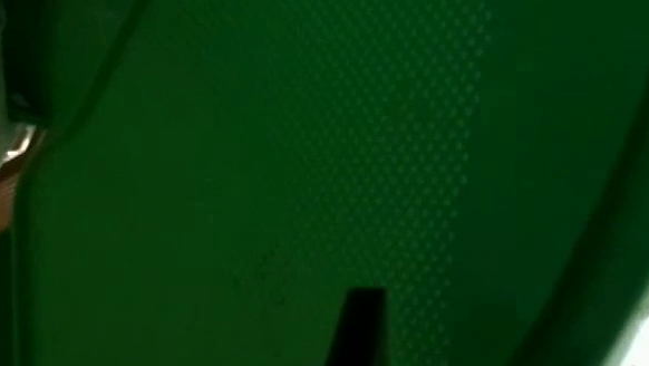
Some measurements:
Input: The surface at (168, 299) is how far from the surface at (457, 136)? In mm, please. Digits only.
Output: 100
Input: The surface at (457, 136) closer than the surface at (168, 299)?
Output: yes
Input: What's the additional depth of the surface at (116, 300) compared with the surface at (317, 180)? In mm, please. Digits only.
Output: 46
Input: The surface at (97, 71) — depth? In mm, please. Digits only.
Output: 262
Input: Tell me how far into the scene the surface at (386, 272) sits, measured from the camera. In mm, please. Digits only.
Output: 183
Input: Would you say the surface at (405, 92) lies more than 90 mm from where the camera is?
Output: yes
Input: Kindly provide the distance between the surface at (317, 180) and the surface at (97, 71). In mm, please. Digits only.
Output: 96
